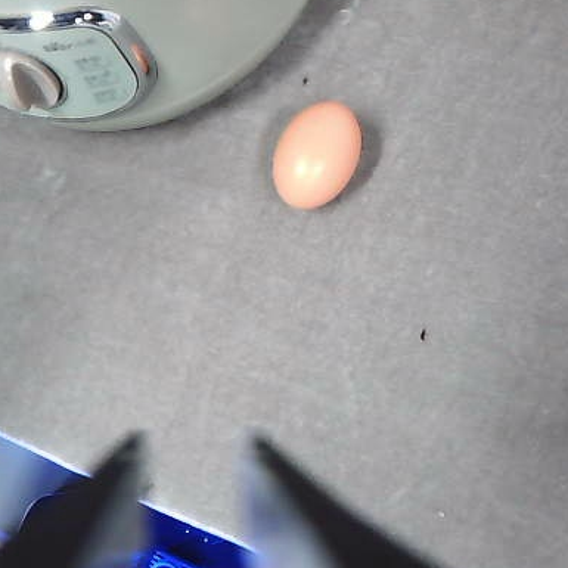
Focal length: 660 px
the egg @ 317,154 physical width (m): 0.043
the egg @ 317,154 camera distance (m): 0.340
